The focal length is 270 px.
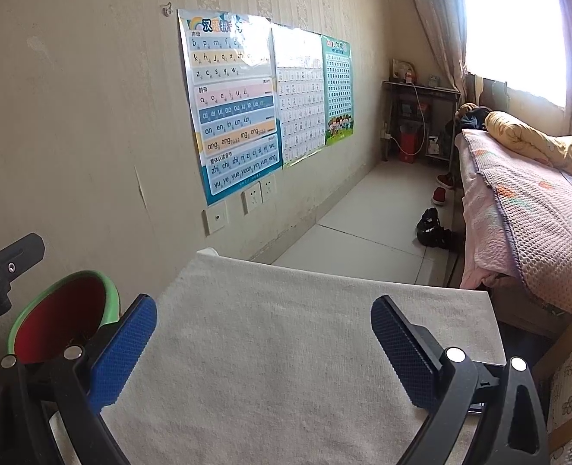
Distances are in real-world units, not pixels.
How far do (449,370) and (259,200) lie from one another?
952mm

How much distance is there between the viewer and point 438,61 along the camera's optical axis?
5.847 ft

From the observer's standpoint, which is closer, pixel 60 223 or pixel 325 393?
pixel 325 393

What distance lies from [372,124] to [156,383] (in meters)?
2.087

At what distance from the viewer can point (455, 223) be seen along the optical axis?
1108 mm

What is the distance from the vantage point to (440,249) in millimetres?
1153

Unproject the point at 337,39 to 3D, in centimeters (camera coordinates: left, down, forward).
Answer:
(-30.3, -102.8, 114.0)

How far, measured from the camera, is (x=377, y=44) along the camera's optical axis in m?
1.652

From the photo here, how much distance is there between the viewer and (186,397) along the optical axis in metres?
0.249

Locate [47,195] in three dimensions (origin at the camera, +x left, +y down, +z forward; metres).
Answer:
(0.488, -0.074, 0.378)

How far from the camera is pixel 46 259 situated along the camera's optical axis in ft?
1.321

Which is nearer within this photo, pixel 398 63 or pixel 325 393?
pixel 325 393

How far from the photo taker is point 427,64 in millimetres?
1896

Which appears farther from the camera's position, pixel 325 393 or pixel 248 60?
pixel 248 60

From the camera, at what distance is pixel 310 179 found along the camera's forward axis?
4.138 ft

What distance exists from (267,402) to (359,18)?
198.5 cm

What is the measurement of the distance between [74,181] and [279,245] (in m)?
0.873

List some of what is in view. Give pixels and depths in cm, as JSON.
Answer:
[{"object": "cloth-covered bench", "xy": [284, 365], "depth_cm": 29.2}]
